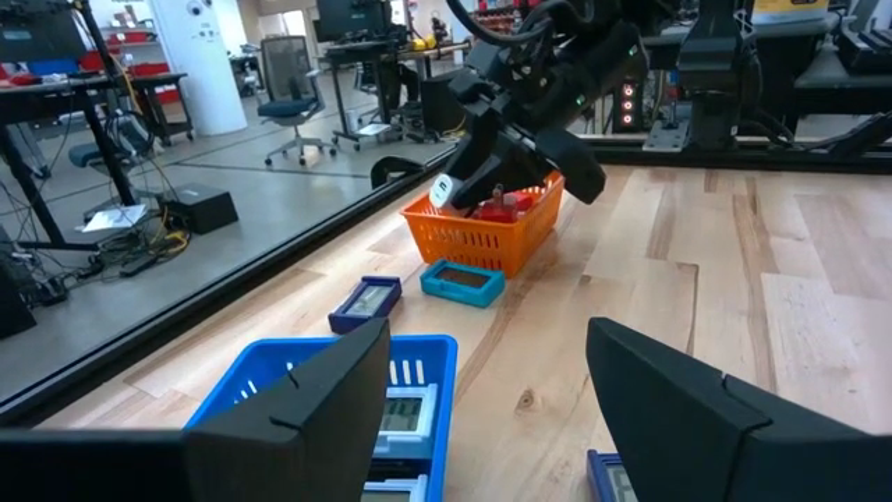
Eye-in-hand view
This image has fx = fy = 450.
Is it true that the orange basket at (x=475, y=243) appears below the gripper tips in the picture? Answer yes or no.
no
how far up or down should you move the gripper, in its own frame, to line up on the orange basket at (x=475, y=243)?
down by 6.5 cm
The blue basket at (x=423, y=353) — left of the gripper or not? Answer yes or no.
yes
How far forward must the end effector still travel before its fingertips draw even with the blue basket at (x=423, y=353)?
10.6 cm
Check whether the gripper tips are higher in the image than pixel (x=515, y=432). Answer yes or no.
yes
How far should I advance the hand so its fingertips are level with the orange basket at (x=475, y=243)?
26.5 cm
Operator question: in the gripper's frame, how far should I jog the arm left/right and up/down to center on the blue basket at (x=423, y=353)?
left by 2.5 cm / down by 7.2 cm
